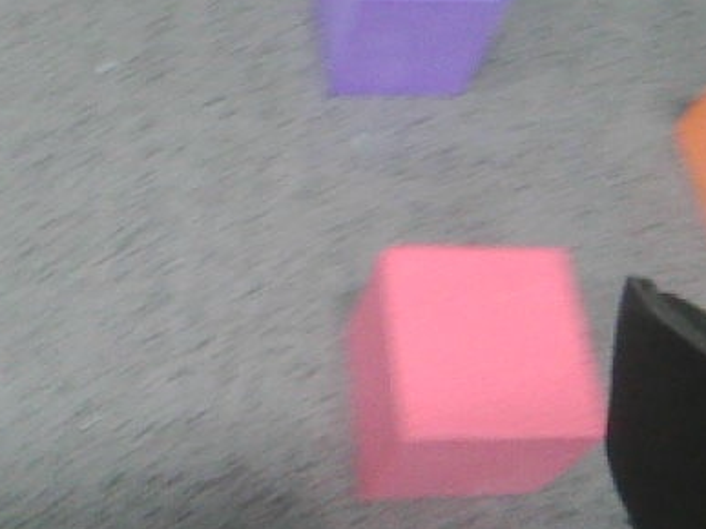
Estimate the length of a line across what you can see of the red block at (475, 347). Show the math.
True size ≈ 7.9 cm
Opposite edges: (472, 246), (481, 494)
Apparent size = sqrt((481 - 472)^2 + (494 - 246)^2) = 248 px
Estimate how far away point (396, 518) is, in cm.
28.5
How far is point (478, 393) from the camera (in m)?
0.251
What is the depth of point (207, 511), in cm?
27.9
